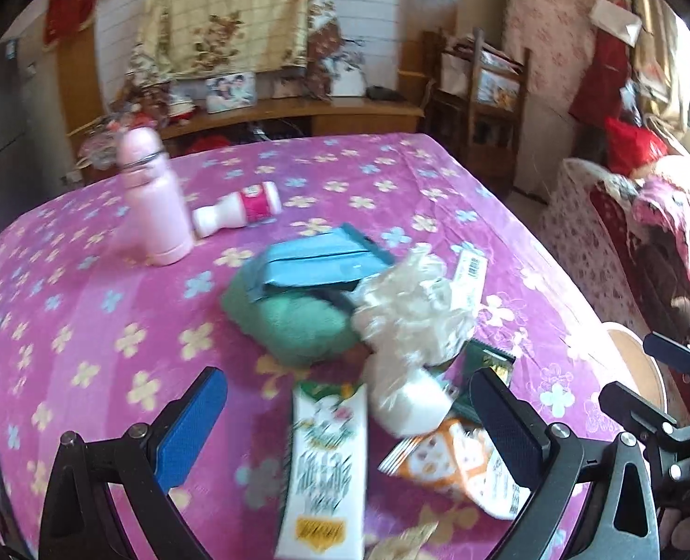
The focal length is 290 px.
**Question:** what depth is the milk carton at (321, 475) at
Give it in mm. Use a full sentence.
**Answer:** Along the camera's viewing axis, the milk carton at (321, 475) is 133mm out.

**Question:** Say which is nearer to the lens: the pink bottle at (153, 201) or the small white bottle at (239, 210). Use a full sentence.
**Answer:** Of the pink bottle at (153, 201) and the small white bottle at (239, 210), the lower depth value goes to the pink bottle.

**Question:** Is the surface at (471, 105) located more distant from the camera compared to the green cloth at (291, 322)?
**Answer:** yep

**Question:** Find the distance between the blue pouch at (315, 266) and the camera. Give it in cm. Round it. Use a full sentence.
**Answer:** Measured from the camera, the blue pouch at (315, 266) is 23cm away.

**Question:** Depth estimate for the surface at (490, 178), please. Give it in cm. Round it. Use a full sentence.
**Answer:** In this image, the depth of the surface at (490, 178) is roughly 130cm.

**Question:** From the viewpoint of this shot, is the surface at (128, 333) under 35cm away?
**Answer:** yep

